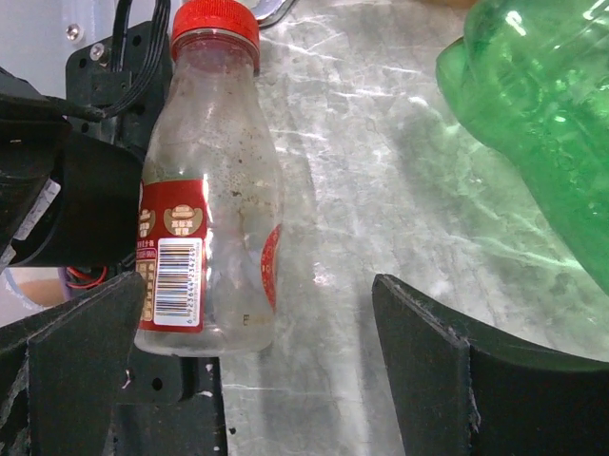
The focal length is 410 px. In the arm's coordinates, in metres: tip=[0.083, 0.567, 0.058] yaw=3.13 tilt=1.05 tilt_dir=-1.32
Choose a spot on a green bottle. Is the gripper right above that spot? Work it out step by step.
Green bottle: at (554, 68)
Spot straight below the gripper: (270, 278)
Error right in the picture ≈ 0.093 m
Error up in the picture ≈ 0.055 m
Picture right, in the arm's axes = (cos(yaw), sin(yaw)) = (cos(3.13), sin(3.13)) = (-1.000, 0.012)
Picture up, in the arm's axes = (-sin(yaw), cos(yaw)) = (-0.012, -1.000)
Move = error right × picture right + error up × picture up = 0.093 × (-1.000, 0.012) + 0.055 × (-0.012, -1.000) = (-0.094, -0.054) m
New position = tip + move = (0.083, 0.567) + (-0.094, -0.054) = (-0.011, 0.513) m
Distance to move = √((-0.094)² + (-0.054)²) = 0.108 m
Lined up (within 0.02 m)? 0.108 ≥ 0.02, so no
